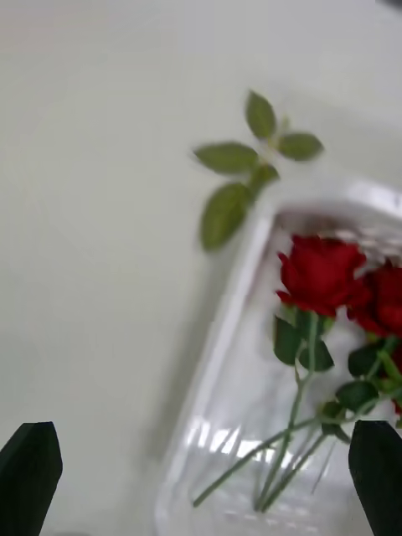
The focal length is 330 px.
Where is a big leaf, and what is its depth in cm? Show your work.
Pixel: (229, 157)
Edge pixels: (201, 161), (256, 154)
Apparent span = √((256 - 201)² + (161 - 154)²) = 55 px
True span ≈ 5.2 cm
Depth = focal length · true span / apparent span = 330 · 5.2 / 55 = 31.2 cm
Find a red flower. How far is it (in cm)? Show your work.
Pixel: (322, 276)
Edge pixels: (283, 264), (353, 283)
Apparent span = √((353 - 283)² + (283 - 264)²) = 73 px
True span ≈ 5.7 cm
Depth = focal length · true span / apparent span = 330 · 5.7 / 73 = 25.8 cm
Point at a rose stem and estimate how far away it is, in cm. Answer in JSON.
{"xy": [267, 444], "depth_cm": 35.4}
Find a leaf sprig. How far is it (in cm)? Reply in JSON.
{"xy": [249, 172], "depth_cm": 31.4}
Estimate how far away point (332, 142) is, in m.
0.32
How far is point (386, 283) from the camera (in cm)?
31.4
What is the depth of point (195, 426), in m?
0.31
